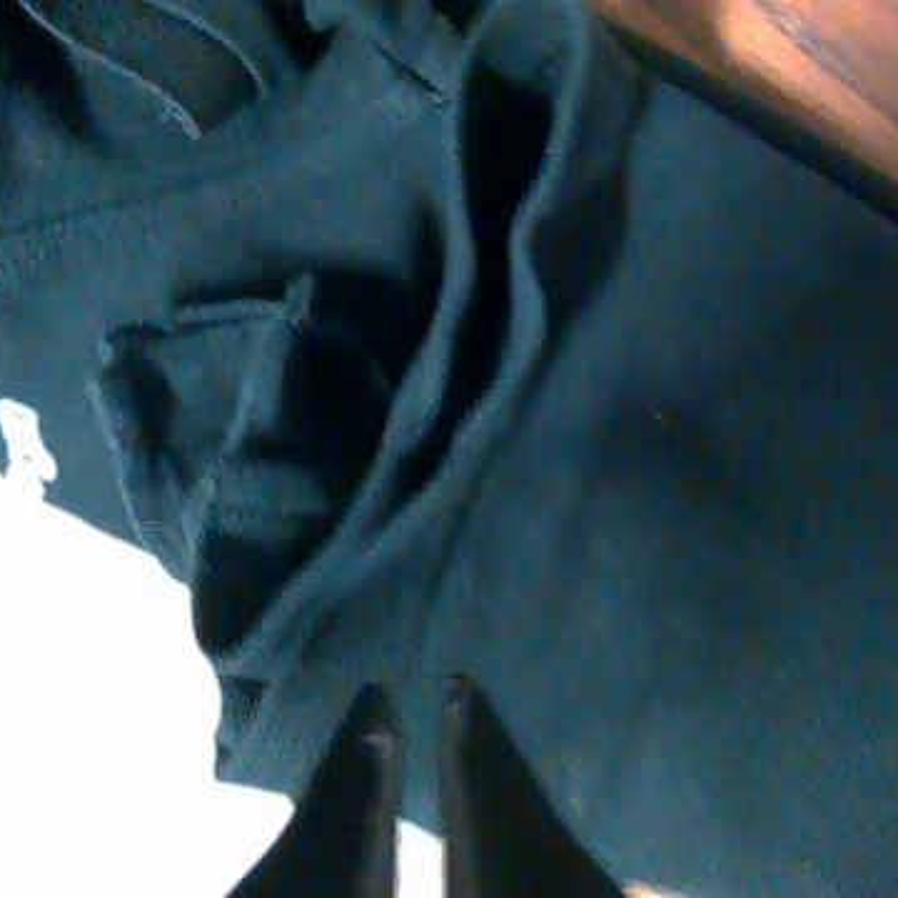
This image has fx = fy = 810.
wrist-cam vertical offset from the gripper axis to the black fabric @ (579, 415) (centimetres)	up: 1
